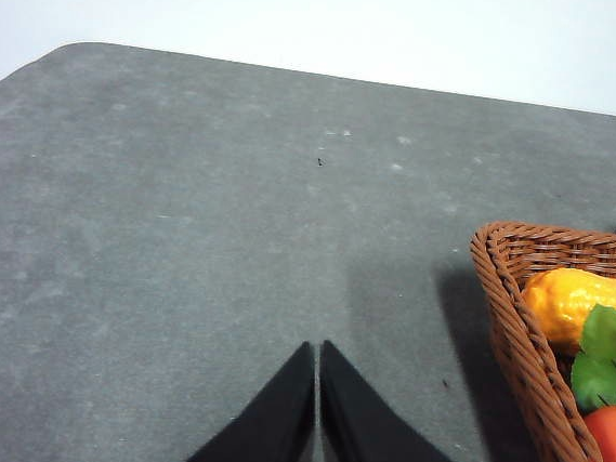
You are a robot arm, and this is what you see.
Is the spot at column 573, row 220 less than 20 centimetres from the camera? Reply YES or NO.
NO.
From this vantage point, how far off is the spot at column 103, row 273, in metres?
0.316 metres.
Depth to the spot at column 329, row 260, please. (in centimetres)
The spot at column 329, row 260 sits about 35.7 centimetres away.
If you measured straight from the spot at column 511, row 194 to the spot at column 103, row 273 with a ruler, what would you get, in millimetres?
Somewhere around 374 millimetres.
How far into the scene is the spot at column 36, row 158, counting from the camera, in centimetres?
I'd estimate 42.1 centimetres.
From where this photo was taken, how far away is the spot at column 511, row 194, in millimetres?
About 481 millimetres.
